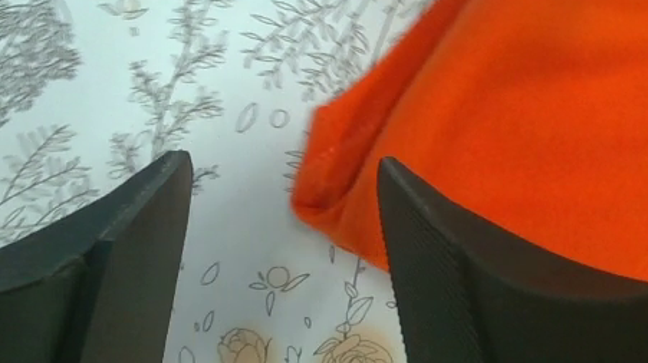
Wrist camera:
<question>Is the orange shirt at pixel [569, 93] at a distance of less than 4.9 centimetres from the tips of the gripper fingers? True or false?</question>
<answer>false</answer>
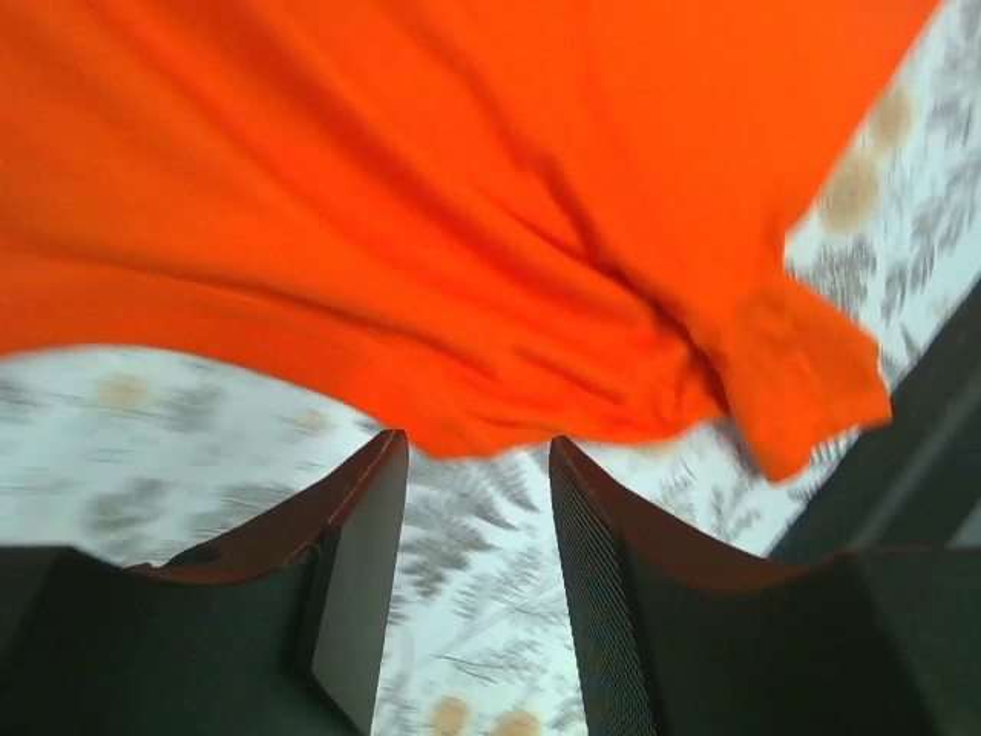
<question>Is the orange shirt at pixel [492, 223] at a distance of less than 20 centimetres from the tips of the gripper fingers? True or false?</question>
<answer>true</answer>
